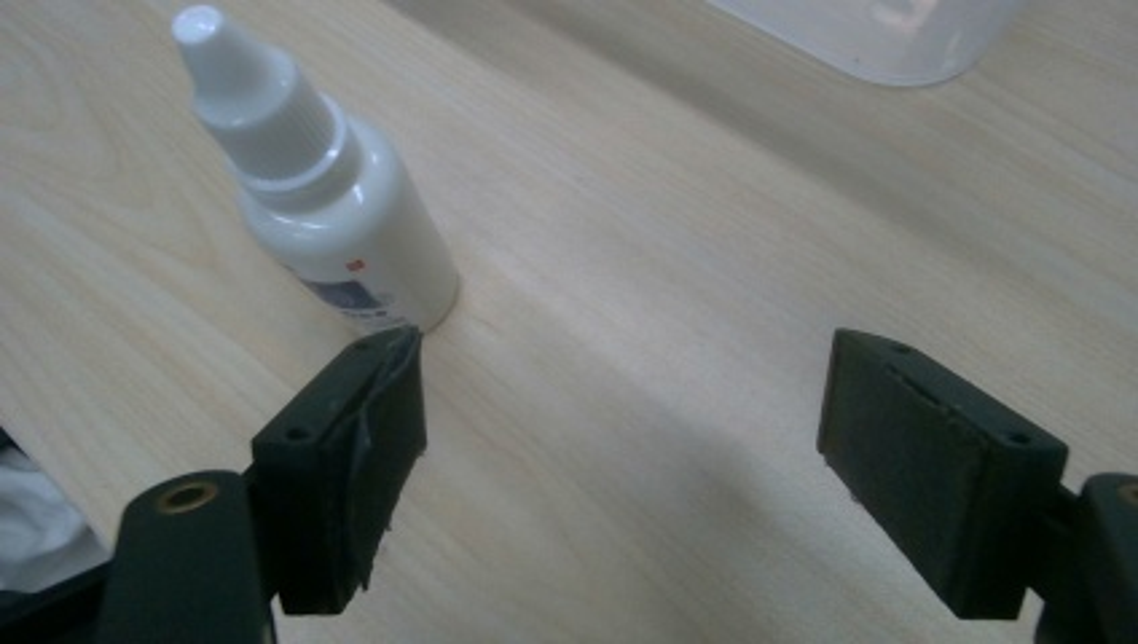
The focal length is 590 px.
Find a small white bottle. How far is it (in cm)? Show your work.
Pixel: (336, 221)
Edges: (253, 231), (353, 119)
Apparent span = sqrt((353 - 253)^2 + (231 - 119)^2) = 150 px
Real span: about 2.6 cm
Distance from the camera = focal length * real span / apparent span = 590 * 2.6 / 150 = 10.2 cm
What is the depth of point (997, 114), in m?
0.162
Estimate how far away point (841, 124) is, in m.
0.163
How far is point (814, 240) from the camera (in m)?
0.151
